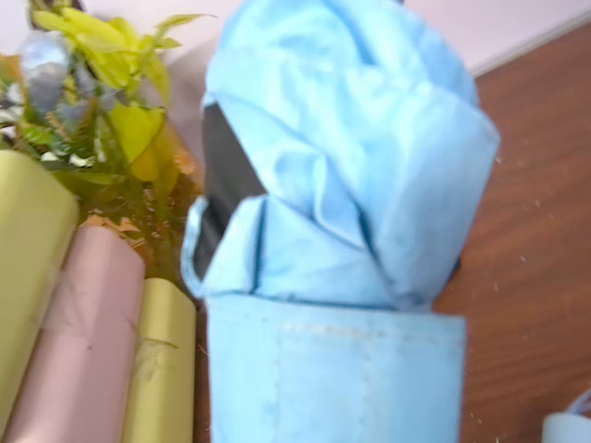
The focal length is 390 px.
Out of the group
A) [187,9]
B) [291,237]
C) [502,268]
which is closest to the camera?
[291,237]

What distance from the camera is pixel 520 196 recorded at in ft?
1.17

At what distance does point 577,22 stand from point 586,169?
247 millimetres

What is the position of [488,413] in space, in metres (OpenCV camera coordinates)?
(0.125, 0.117, 0.242)

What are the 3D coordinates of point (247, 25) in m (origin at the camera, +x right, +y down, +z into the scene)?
(-0.008, -0.031, 0.072)

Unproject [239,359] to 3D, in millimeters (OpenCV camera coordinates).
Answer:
(-9, 22, 64)

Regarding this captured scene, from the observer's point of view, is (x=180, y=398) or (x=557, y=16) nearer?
(x=180, y=398)

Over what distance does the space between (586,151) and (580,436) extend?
0.26m

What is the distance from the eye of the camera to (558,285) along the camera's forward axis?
0.28 metres

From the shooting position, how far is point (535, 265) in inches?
11.89

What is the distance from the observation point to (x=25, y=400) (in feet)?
0.71

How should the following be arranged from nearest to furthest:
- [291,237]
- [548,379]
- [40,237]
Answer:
1. [291,237]
2. [548,379]
3. [40,237]

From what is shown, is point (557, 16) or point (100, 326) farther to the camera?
point (557, 16)

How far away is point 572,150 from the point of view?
368 mm

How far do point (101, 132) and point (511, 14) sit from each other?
0.47 metres

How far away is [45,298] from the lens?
25.8cm

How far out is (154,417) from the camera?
0.29 metres

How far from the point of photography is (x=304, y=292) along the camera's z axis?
6.2 cm

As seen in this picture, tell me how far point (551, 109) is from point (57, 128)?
47.4 centimetres

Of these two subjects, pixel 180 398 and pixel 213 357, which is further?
pixel 180 398

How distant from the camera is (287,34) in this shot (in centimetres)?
6.9

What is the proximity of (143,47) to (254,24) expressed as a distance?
33.7 cm

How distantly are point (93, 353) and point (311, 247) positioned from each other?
0.26 m
